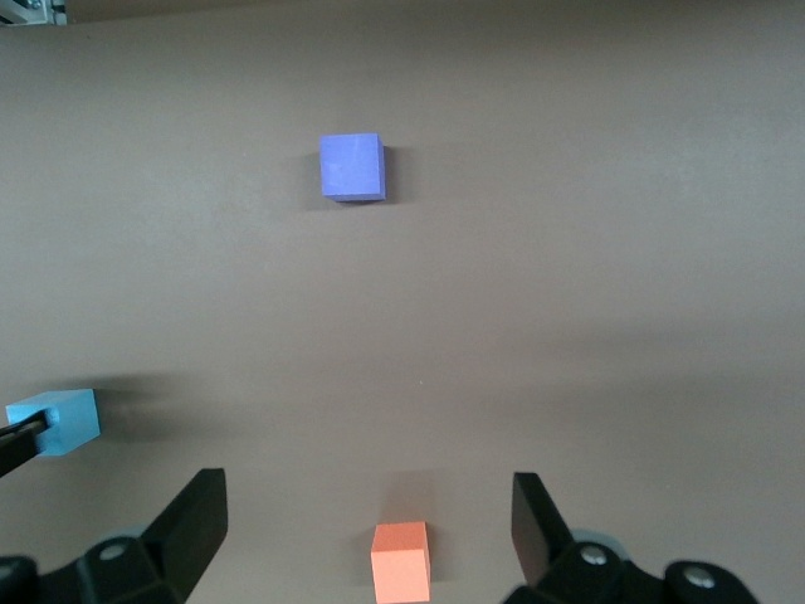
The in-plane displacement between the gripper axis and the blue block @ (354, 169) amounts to 38 mm to the left and 157 mm up.
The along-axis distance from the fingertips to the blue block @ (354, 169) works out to 351 mm.
